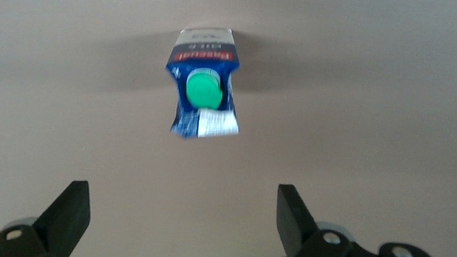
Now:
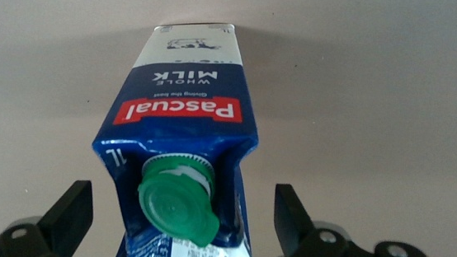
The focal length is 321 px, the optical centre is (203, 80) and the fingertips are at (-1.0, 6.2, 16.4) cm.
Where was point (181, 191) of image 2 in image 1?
[206, 83]
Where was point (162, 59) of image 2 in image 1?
[191, 41]
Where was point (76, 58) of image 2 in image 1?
[128, 50]
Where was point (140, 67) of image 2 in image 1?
[179, 44]
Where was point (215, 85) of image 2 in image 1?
[220, 48]
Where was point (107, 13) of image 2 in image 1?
[151, 21]
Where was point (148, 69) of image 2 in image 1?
[184, 45]
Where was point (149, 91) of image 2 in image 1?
[188, 50]
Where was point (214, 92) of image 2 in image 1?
[220, 50]
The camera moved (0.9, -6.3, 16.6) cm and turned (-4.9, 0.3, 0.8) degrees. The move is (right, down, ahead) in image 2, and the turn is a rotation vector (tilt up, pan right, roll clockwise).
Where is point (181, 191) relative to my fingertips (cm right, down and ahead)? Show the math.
Same point in image 1: (206, 83)
Lens distortion: small
Corrected for the turn = (206, 83) rotated by (4.9, -0.3, -0.8) degrees = (204, 55)
Disparity in y = 55 − 191 = -136 px
Pixels from centre = 55 − 80 = -25 px
Depth = (focal length × move down − pixels from centre × move ahead) ÷ disparity = (321 × (-6.3) − (-25) × 16.6) ÷ (-136) = (-2022.3 − (-415)) ÷ (-136) = -1607.3 ÷ (-136) = 11.8 cm
Right of the camera = (x − centre x) × depth ÷ focal length = (181 − 203) × 11.8 ÷ 321 = -0.8 cm
Down from the camera = (y − centre y) × depth ÷ focal length = (191 − 80) × 11.8 ÷ 321 = 4.1 cm
From the fingertips = (right, down, depth) − fingertips = (-0.8, 4.1, 11.8) − (-1.0, 6.2, 16.4) = (0.2, -2.1, -4.6) cm
Would closing now pinch that exact spot? no
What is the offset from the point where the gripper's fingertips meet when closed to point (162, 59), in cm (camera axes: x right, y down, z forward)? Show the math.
Same point in image 1: (191, 41)
Lens distortion: small
Corrected for the turn = (191, 41) rotated by (4.9, -0.3, -0.8) degrees = (188, 13)
Disparity in y = 13 − 59 = -46 px
Pixels from centre = 13 − 80 = -67 px
Depth = (focal length × move down − pixels from centre × move ahead) ÷ disparity = (321 × (-6.3) − (-67) × 16.6) ÷ (-46) = (-2022.3 − (-1112.2)) ÷ (-46) = -910.1 ÷ (-46) = 19.8 cm
Right of the camera = (x − centre x) × depth ÷ focal length = (162 − 203) × 19.8 ÷ 321 = -2.5 cm
Down from the camera = (y − centre y) × depth ÷ focal length = (59 − 80) × 19.8 ÷ 321 = -1.3 cm
From the fingertips = (right, down, depth) − fingertips = (-2.5, -1.3, 19.8) − (-1.0, 6.2, 16.4) = (-1.5, -7.5, 3.4) cm
Would closing now pinch that exact spot? no
